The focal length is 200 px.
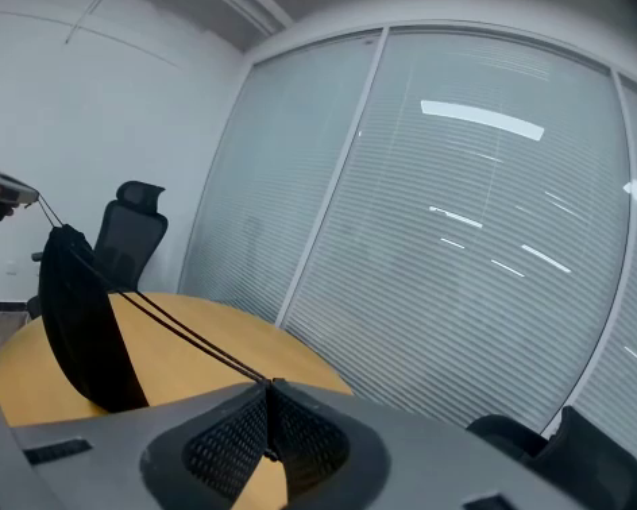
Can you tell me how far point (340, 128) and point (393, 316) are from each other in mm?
808

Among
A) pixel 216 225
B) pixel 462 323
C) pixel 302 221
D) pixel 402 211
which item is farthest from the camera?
pixel 216 225

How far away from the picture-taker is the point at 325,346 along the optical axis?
76.5 cm

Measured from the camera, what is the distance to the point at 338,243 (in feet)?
2.66

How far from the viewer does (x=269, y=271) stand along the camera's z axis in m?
0.97

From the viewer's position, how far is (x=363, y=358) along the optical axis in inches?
27.11

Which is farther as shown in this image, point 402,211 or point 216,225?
point 216,225

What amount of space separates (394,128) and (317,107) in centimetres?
43.7

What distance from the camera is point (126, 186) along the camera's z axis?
2.847ft

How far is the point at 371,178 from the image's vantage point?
777 mm

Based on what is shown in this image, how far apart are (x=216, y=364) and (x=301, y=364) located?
29.8 centimetres

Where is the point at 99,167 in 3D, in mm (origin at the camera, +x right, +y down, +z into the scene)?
(-1407, -653, 845)

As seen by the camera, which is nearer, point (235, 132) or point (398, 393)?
point (398, 393)

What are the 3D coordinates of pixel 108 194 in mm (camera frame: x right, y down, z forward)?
(-1403, -475, 941)

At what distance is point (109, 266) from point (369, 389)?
1.48 m

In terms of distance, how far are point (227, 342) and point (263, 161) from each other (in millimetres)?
973

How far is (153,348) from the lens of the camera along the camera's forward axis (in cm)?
38.3

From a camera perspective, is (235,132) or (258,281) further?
(235,132)

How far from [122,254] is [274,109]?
1255 millimetres

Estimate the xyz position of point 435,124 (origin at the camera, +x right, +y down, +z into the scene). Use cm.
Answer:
(44.3, -48.1, 67.5)

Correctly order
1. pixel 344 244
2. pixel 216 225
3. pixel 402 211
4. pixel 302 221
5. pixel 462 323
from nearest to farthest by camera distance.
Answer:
1. pixel 462 323
2. pixel 402 211
3. pixel 344 244
4. pixel 302 221
5. pixel 216 225

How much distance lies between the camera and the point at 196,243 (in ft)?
4.47

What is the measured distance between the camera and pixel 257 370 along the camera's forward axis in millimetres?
512
